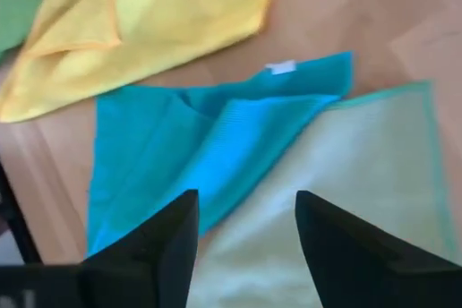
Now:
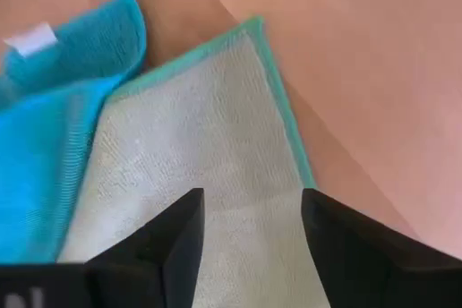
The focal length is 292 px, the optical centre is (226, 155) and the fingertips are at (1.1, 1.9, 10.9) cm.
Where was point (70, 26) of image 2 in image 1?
[304, 64]
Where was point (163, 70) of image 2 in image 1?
[362, 98]
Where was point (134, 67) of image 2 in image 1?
[345, 93]
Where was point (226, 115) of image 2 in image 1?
[392, 134]
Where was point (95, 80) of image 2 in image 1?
[323, 95]
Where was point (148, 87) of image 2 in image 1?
[353, 106]
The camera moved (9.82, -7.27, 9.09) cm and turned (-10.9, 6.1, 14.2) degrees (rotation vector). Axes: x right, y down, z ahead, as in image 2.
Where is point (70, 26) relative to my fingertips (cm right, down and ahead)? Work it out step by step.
In image 1: (304, 64)
Lens distortion: small
Corrected for the turn = (304, 64) rotated by (10.9, -6.1, -14.2) degrees = (244, -13)
Shift in x = 244 - 70 = 174 px
Pixels from centre = 244 - 226 = 18 px
Depth = (focal length · move right - pixels from centre · move ahead) / shift = (292 · 9.82 - 18 · 9.09) / 174 = (2867.44 - 163.62) / 174 = 2703.82 / 174 = 15.5 cm
Right of the camera ≈ -8.4 cm
Down from the camera ≈ -7.0 cm
Offset = (right, down, depth) - fingertips = (-8.4, -7.0, 15.5) - (1.1, 1.9, 10.9) = (-9.5, -8.9, 4.6) cm
Between the fingers? no
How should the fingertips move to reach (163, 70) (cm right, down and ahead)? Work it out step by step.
In image 1: (362, 98)
Lens distortion: small
Corrected for the turn = (362, 98) rotated by (10.9, -6.1, -14.2) degrees = (308, 12)
Shift in x = 308 - 163 = 145 px
Pixels from centre = 308 - 226 = 82 px
Depth = (focal length · move right - pixels from centre · move ahead) / shift = (292 · 9.82 - 82 · 9.09) / 145 = (2867.44 - 745.38) / 145 = 2122.06 / 145 = 14.6 cm
Right of the camera = (x - centre x) · depth / focal length = (163 - 226) · 14.6 / 292 = -3.1 cm
Down from the camera = (y - centre y) · depth / focal length = (70 - 155) · 14.6 / 292 = -4.2 cm
Offset = (right, down, depth) - fingertips = (-3.1, -4.2, 14.6) - (1.1, 1.9, 10.9) = (-4.2, -6.1, 3.7) cm
Between the fingers? no
